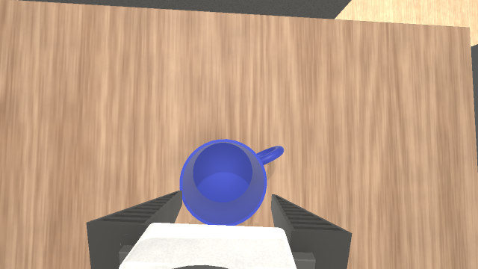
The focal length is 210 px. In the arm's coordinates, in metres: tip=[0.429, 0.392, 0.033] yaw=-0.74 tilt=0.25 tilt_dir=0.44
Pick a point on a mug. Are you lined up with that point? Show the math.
Mug: pixel (225, 181)
Going straight down, the gripper lands at: (224, 178)
Error right in the picture: about 0.002 m
Error up in the picture: about -0.004 m
Picture right, in the arm's axes = (cos(yaw), sin(yaw)) = (cos(-0.74), sin(-0.74)) = (0.738, -0.674)
Picture up, in the arm's axes = (-sin(yaw), cos(yaw)) = (0.674, 0.738)
Move = error right * picture right + error up * picture up = 0.002 * (0.738, -0.674) + (-0.004) * (0.674, 0.738) = (-0.001, -0.004) m
Target = tip + move = (0.429, 0.392) + (-0.001, -0.004) = (0.428, 0.388) m
Distance to move = sqrt((-0.001)^2 + (-0.004)^2) = 0.004 m
Lined up (within 0.02 m)? 0.004 < 0.02, so yes
